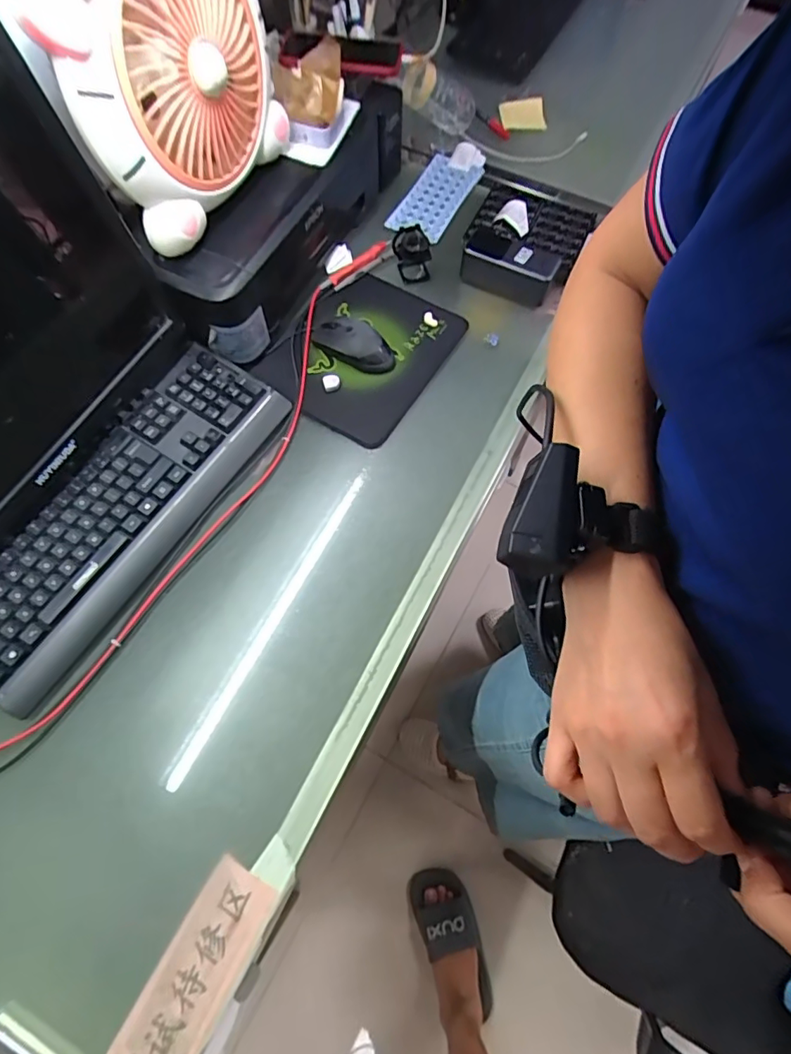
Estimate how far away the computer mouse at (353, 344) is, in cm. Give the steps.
Endpoints: (315, 327), (395, 364)
Real span: about 11.6 cm
Apparent span = sqrt((395 - 315)^2 + (364 - 327)^2) = 88 px
Focal length: about 510 px
Distance = focal length * real span / apparent span = 510 * 11.6 / 88 = 67.2 cm
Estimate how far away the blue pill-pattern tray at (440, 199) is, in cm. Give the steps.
Endpoints: (445, 155), (394, 232)
Real span: about 14.9 cm
Apparent span = sqrt((445 - 394)^2 + (232 - 155)^2) = 92 px
Distance = focal length * real span / apparent span = 510 * 14.9 / 92 = 82.6 cm
